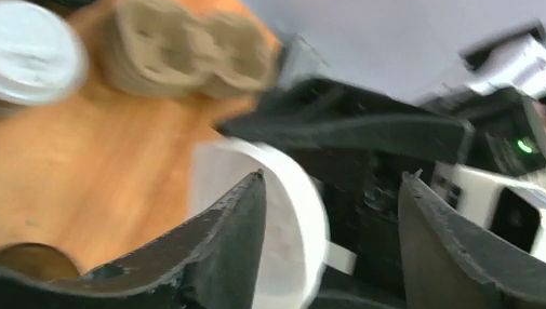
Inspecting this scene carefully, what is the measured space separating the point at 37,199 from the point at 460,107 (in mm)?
391

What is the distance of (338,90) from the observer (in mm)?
255

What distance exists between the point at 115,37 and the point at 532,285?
1.635ft

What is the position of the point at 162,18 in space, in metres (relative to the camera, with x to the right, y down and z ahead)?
(-0.125, -0.157, 0.549)

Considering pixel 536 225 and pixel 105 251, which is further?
pixel 105 251

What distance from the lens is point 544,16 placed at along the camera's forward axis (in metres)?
0.691

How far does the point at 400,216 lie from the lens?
0.140 metres

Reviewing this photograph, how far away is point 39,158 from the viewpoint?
48.3 centimetres

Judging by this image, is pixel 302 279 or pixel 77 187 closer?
pixel 302 279

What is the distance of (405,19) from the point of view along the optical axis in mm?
769

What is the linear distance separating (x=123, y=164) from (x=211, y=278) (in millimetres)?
480

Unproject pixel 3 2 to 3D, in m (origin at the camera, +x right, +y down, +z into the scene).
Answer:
(-0.211, -0.121, 0.391)

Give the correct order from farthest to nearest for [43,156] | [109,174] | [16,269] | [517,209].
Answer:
[109,174], [43,156], [16,269], [517,209]

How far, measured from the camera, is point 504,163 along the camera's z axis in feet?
0.944

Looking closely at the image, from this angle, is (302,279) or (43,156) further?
(43,156)

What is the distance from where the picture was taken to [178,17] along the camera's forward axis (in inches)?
21.98

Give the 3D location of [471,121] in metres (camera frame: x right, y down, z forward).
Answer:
(0.133, -0.022, 0.298)

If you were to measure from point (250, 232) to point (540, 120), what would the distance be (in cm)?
23.8

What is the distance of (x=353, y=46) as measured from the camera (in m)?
0.845

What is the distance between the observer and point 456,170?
0.250 metres

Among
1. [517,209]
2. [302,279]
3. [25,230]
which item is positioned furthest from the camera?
[25,230]

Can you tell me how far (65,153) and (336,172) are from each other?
0.335 metres

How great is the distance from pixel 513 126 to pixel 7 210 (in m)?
0.428
